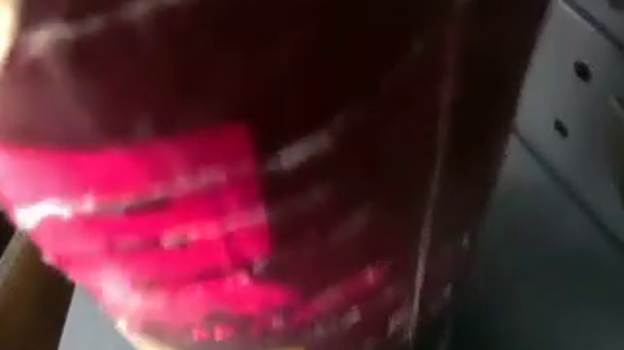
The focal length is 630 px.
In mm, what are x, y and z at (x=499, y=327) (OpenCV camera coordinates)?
(50, 40, 170)

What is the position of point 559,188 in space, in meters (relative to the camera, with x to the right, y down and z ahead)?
(0.072, 0.004, 0.185)

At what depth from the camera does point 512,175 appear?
189 millimetres

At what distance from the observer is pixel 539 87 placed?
171 millimetres

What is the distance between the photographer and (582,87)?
0.155 m

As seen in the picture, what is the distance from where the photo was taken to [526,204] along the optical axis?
184mm

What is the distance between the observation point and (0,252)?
0.089m

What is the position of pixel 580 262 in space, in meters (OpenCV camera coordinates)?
(0.074, 0.024, 0.174)

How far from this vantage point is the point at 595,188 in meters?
0.170

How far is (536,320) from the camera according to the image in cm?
16.9

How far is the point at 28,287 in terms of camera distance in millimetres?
87

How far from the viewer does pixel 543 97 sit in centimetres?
17.1
